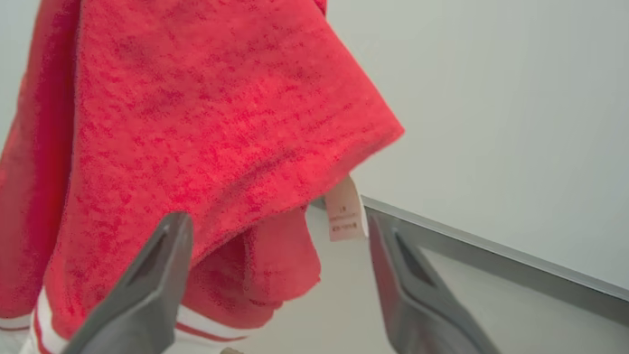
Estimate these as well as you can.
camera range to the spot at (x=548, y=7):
55 cm.
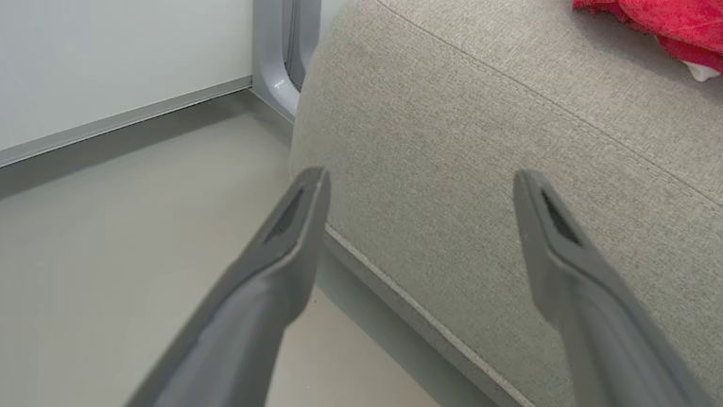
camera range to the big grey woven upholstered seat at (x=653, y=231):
25 cm.
